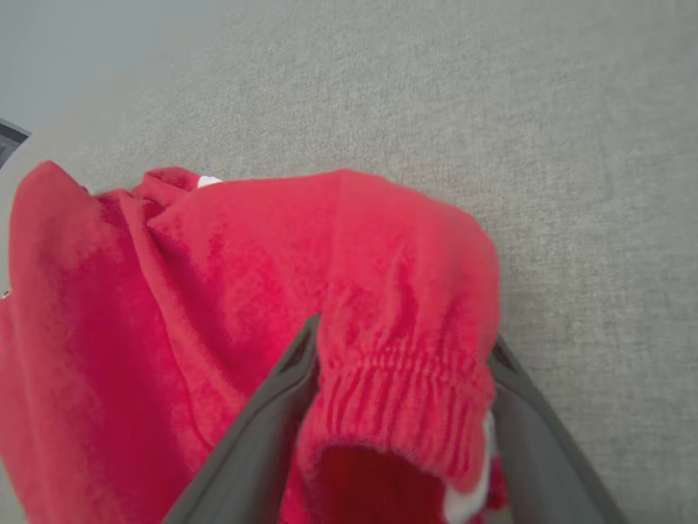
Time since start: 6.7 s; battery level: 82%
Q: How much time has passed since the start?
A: 6.7 s have passed since the start.
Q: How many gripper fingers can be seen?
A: Two fingers
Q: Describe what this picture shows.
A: A red piece of clothing with a gathered, elastic-looking edge lies crumpled on a grey surface, with dark gripper fingers near the bottom.
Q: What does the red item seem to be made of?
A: It seems to be made of soft fabric.
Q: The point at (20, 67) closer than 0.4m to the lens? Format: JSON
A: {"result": false}
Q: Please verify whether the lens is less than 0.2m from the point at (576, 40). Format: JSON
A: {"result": true}
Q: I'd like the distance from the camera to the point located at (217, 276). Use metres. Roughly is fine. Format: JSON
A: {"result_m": 0.14}
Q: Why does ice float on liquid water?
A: Ice floats because it is less dense than liquid water.
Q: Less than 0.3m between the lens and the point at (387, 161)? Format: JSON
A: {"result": true}
